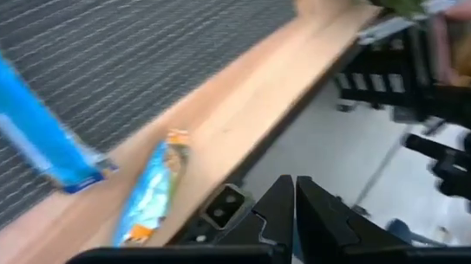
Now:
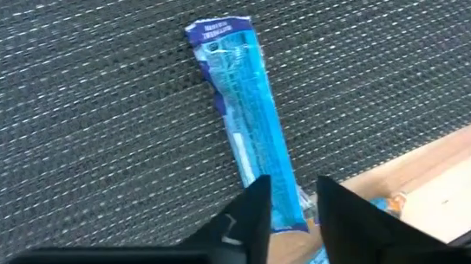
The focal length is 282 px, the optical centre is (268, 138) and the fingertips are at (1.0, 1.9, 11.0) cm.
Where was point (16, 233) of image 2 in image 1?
out of view
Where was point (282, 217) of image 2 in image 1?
[74, 172]
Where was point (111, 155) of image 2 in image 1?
out of view
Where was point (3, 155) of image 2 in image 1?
out of view
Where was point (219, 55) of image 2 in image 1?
out of view
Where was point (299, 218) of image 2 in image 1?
[91, 168]
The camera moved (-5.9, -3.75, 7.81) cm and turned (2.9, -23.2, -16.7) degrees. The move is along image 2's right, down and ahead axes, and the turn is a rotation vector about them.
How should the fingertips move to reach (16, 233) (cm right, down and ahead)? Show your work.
Same point in image 1: out of view, so can't triangulate
Estimated depth ~ 14.9 cm
Right of the camera ~ -13.5 cm
Down from the camera ~ 5.1 cm
From the fingertips = (right, down, depth) - fingertips = (-13.5, 5.1, 14.9) - (1.0, 1.9, 11.0) = (-14.5, 3.2, 3.9) cm
Would the fingertips close on that exact spot? no
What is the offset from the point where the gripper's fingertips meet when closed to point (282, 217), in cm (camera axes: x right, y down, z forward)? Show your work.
Same point in image 1: (74, 172)
Lens distortion: small
Without the rotation = (74, 172) rotated by (-2.9, 23.2, 16.7) degrees = (207, 147)
Parallax in x = 207 - 282 = -75 px
Pixels from centre = 207 - 268 = -61 px
Depth = (focal length * move right - pixels from centre * move ahead) / parallax = (282 * (-5.9) - (-61) * 7.81) / (-75) = (-1663.8 - (-476.41)) / (-75) = -1187.39 / (-75) = 15.8 cm
Right of the camera = (x - centre x) * depth / focal length = (282 - 268) * 15.8 / 282 = 0.8 cm
Down from the camera = (y - centre y) * depth / focal length = (217 - 138) * 15.8 / 282 = 4.4 cm
From the fingertips = (right, down, depth) - fingertips = (0.8, 4.4, 15.8) - (1.0, 1.9, 11.0) = (-0.2, 2.5, 4.8) cm
Would the fingertips close on that exact spot? no
